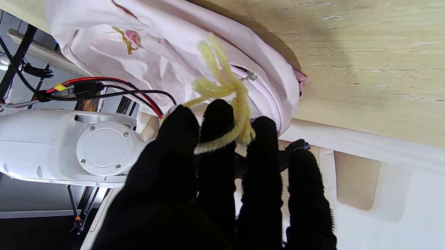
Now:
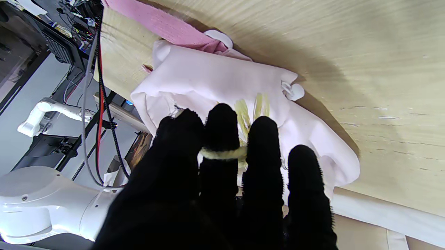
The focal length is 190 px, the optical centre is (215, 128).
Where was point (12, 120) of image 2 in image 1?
out of view
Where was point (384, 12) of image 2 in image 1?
out of view
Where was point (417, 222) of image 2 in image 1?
[344, 138]
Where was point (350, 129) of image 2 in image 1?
[293, 41]
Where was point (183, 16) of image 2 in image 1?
out of view
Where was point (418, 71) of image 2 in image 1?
out of view
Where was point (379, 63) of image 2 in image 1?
out of view
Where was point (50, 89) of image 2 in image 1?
out of view
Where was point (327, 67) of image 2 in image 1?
out of view
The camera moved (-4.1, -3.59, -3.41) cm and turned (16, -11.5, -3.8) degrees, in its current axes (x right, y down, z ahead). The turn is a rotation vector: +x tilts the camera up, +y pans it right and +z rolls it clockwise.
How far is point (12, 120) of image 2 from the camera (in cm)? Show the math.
Match in image 1: out of view, so can't triangulate
Depth by eye ≈ 192.1 cm
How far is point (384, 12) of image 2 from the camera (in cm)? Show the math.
Match in image 1: out of view, so can't triangulate
Depth by eye ≈ 12.6 cm
